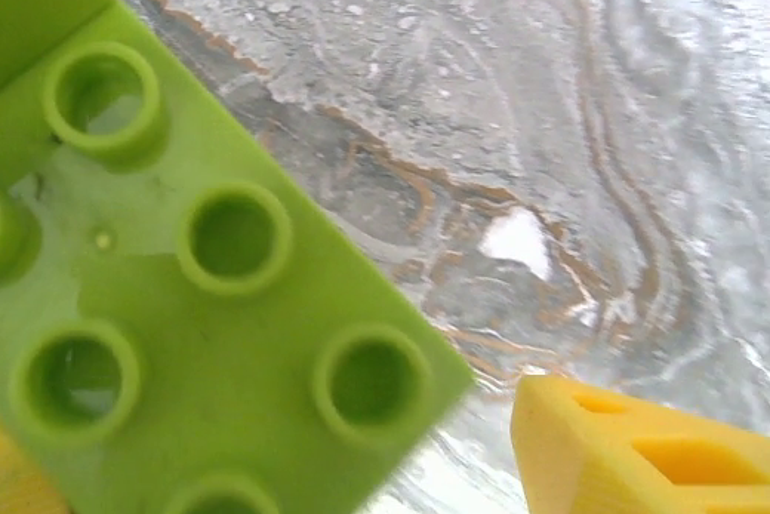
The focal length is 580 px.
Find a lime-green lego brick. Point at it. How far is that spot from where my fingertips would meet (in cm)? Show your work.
Where the fingertips would meet: at (317, 407), depth ≈ 9.3 cm
Lime-green lego brick: at (188, 384), depth ≈ 5.4 cm
Ahead = object depth − fingertip depth = 5.4 − 9.3 = -3.9 cm
Right of the fingertips ≈ -1.2 cm
Down from the fingertips ≈ -1.7 cm
Straight-line distance = √(ahead² + right² + down²) = √((-3.9)² + (-1.2)² + (-1.7)²) = 4.4 cm
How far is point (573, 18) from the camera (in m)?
0.181
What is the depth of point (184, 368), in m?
0.054
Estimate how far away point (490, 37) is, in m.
0.176
